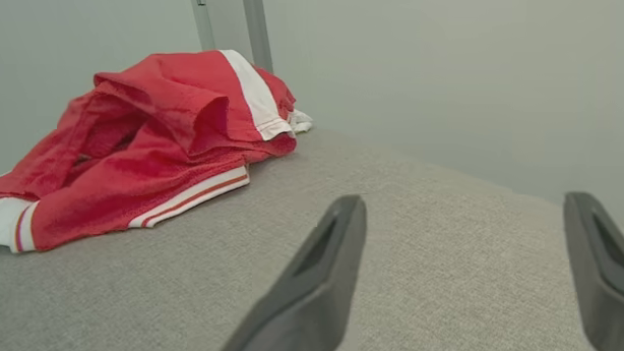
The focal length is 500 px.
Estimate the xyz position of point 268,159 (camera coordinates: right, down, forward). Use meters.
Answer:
(-0.037, -0.015, 0.484)

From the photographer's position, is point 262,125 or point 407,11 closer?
point 262,125

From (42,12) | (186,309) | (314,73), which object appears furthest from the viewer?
(314,73)

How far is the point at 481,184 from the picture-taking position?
41.3 cm

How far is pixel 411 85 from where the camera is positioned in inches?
31.89

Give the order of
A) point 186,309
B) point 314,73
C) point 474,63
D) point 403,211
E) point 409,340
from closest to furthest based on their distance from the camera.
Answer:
point 409,340 → point 186,309 → point 403,211 → point 474,63 → point 314,73

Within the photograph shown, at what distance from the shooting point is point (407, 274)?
298 mm

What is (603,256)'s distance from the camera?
77 millimetres

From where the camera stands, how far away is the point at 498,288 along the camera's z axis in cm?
27.4

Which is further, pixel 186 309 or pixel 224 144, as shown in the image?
pixel 224 144

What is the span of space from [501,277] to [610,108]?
39.5 cm

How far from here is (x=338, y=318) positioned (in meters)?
0.086

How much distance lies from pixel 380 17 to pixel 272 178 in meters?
0.470

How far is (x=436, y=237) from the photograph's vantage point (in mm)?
330

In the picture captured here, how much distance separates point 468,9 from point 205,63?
1.230ft

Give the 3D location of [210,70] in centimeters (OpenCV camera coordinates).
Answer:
(-8.8, -9.6, 49.3)

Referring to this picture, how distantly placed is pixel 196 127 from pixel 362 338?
0.234 m

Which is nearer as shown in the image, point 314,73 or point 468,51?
point 468,51

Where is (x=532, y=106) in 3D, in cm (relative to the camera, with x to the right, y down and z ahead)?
(29.8, -9.5, 64.0)

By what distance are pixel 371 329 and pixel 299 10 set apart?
81.0 centimetres

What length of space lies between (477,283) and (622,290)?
22.0 centimetres

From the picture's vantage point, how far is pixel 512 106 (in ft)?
2.183

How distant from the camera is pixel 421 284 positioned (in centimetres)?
28.7
